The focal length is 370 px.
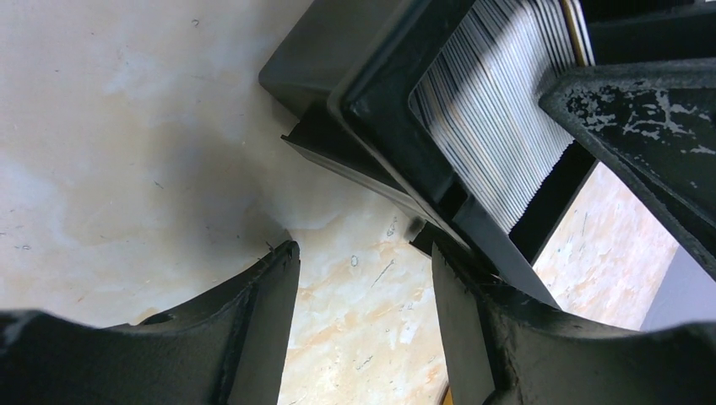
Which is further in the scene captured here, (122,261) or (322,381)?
(322,381)

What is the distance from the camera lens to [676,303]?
57.4 cm

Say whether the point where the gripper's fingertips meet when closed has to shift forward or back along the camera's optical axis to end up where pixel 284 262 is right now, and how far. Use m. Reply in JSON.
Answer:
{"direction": "back", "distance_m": 0.028}

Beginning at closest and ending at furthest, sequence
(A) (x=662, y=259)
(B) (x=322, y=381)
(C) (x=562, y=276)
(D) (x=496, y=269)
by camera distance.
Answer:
(D) (x=496, y=269) < (B) (x=322, y=381) < (C) (x=562, y=276) < (A) (x=662, y=259)

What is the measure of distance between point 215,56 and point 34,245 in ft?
0.250

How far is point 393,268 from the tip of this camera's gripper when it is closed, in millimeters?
50

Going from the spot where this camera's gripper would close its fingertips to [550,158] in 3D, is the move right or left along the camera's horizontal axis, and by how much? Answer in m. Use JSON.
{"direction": "right", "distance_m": 0.058}

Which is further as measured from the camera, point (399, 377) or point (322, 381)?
point (399, 377)

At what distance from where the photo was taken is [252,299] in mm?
90

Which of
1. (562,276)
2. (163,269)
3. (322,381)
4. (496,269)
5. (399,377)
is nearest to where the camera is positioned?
(496,269)

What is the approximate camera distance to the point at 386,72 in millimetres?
61

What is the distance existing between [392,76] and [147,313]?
121 mm

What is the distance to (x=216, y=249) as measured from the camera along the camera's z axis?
0.135 meters

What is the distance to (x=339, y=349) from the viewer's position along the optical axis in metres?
0.190

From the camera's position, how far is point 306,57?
105 mm

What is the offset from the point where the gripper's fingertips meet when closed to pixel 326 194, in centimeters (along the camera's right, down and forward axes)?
(-1.6, -2.3, 0.6)

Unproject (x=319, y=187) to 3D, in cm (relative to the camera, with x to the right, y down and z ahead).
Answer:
(-1.9, -0.6, 15.2)

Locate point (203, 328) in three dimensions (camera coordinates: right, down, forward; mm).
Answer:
(-29, 22, 65)

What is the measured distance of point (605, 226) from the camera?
35.2 centimetres

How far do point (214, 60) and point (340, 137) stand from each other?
0.182 feet

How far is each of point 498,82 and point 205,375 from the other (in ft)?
0.295

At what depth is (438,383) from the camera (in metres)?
0.261

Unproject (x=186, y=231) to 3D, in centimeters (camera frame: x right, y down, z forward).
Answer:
(-6.2, 1.0, 12.7)

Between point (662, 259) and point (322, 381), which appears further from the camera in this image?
point (662, 259)

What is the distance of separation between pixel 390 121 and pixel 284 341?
9.1 cm

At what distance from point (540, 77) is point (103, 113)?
0.401 feet

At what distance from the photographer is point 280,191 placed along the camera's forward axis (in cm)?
14.3
